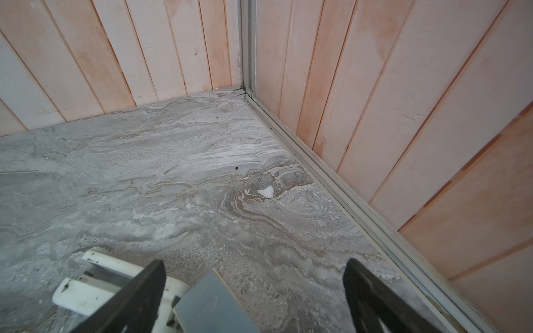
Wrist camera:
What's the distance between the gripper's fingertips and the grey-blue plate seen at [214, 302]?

Something like 6.2 cm.

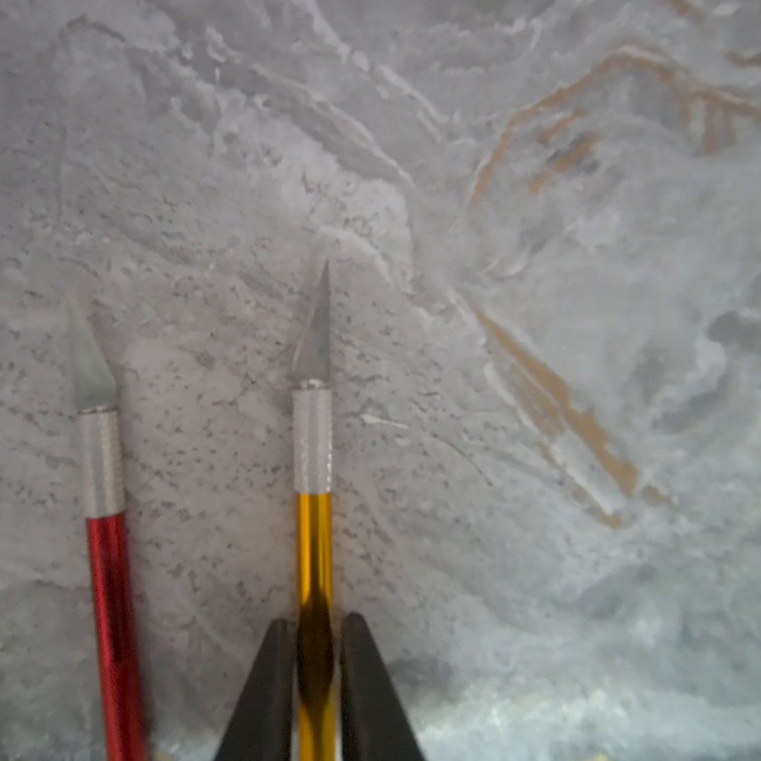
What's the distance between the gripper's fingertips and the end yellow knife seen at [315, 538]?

Something like 1.9 cm.

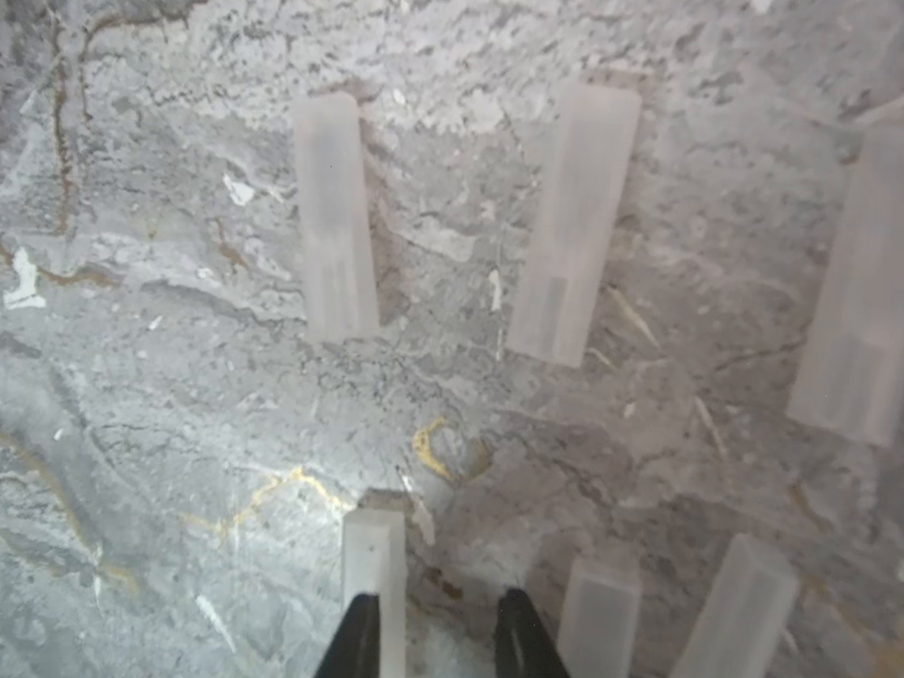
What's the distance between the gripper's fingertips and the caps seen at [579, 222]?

Something like 6.9 cm.

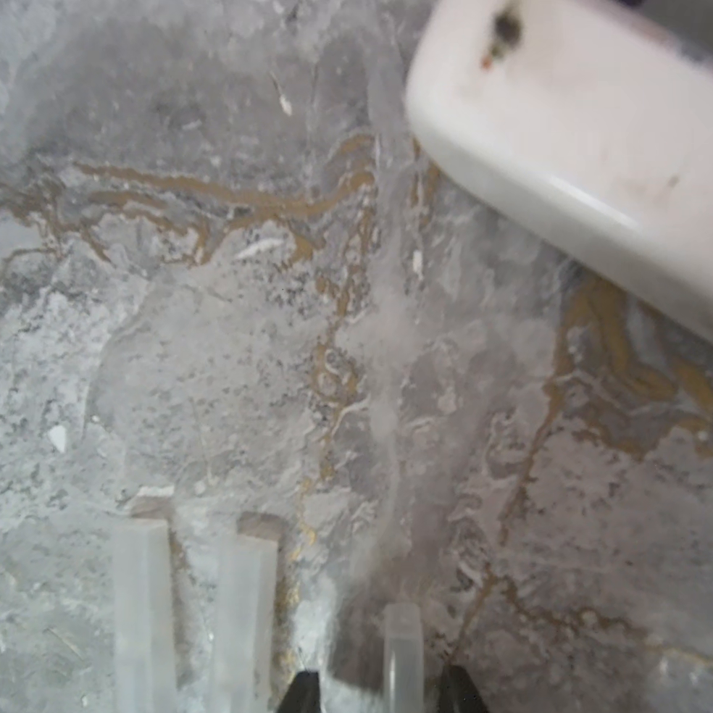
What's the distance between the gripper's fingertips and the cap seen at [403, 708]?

Something like 1.1 cm.

